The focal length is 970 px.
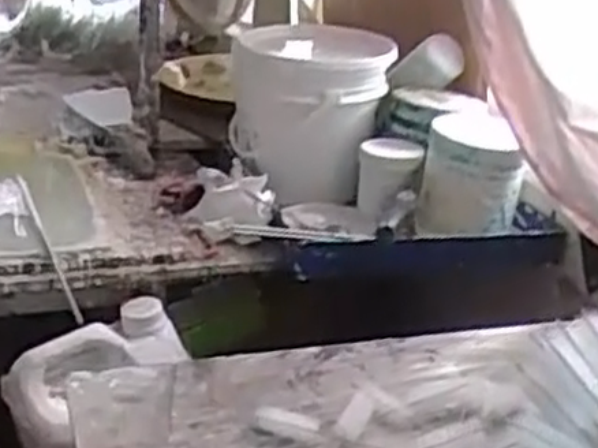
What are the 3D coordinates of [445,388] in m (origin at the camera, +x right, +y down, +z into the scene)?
(0.119, 0.133, 0.783)

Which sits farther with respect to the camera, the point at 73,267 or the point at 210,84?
the point at 210,84

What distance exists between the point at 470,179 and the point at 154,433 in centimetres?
46.7

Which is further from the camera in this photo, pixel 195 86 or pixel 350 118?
pixel 195 86

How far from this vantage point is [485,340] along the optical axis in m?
0.86

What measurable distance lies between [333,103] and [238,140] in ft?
0.46

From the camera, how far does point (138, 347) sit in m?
0.98

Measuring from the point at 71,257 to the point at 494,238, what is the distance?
450mm

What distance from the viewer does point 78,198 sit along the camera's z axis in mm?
1123

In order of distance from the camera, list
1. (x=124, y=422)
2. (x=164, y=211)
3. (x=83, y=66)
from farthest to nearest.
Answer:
(x=83, y=66)
(x=164, y=211)
(x=124, y=422)

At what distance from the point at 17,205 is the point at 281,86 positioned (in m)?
0.32

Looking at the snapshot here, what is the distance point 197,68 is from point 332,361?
752mm

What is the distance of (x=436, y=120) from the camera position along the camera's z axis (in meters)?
1.06

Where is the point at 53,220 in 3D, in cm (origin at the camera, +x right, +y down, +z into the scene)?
(-27.4, -0.4, 108.1)

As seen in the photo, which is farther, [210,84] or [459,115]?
[210,84]

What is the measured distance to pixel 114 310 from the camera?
103.1cm

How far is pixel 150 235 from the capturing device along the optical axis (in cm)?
104.4

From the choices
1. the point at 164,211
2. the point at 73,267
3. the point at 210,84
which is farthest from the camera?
the point at 210,84

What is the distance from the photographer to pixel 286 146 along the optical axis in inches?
44.71

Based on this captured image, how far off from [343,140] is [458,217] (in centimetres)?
17.9

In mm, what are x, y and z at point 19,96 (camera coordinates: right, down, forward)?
(-399, -182, 1382)

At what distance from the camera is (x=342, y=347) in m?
0.84

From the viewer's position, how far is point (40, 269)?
3.168 feet
